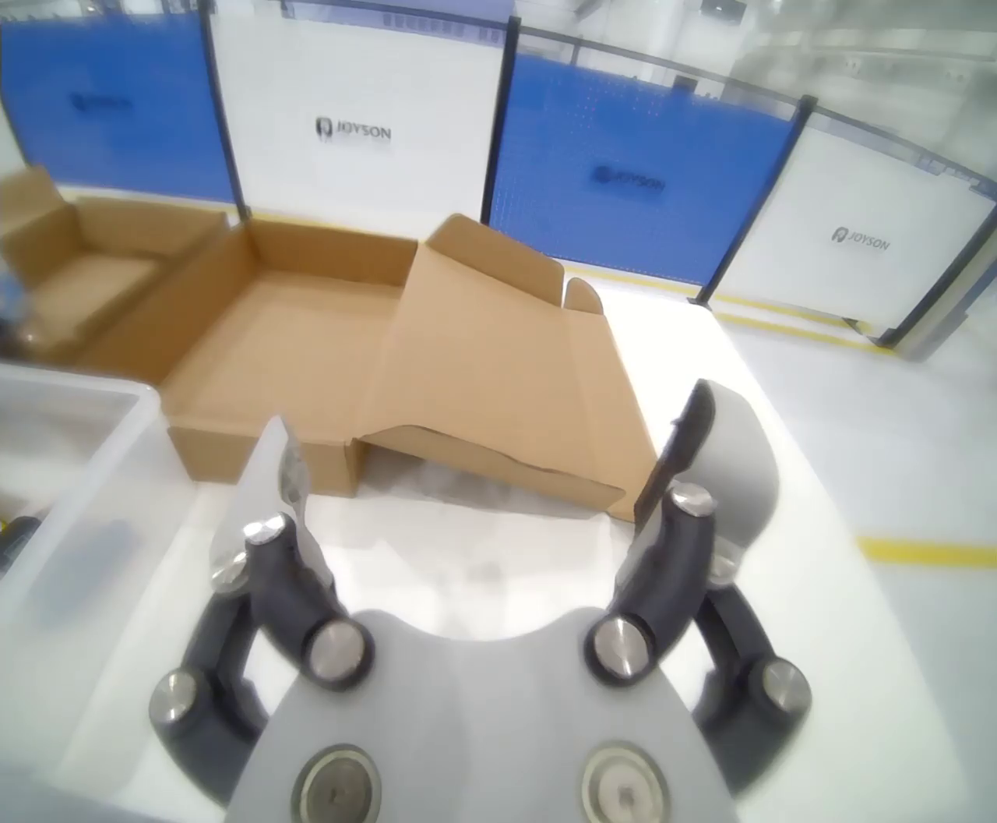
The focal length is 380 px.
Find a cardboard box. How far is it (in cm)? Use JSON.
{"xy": [448, 350], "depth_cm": 34.2}
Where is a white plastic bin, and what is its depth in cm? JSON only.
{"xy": [105, 556], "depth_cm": 18.4}
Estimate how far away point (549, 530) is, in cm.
29.4
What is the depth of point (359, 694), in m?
0.055
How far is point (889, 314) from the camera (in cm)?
253.7
